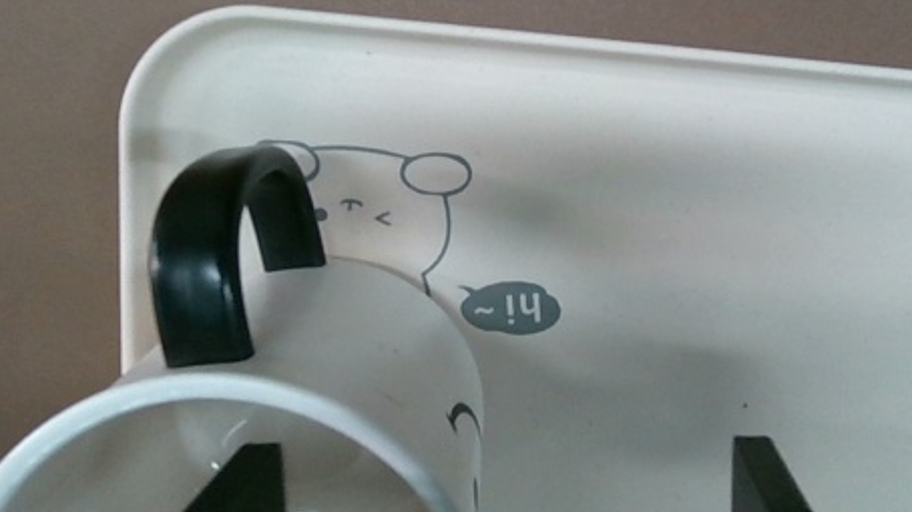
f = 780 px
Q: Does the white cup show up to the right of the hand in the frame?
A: nope
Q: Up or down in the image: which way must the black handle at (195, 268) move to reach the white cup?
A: down
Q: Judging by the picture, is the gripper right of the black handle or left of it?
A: right
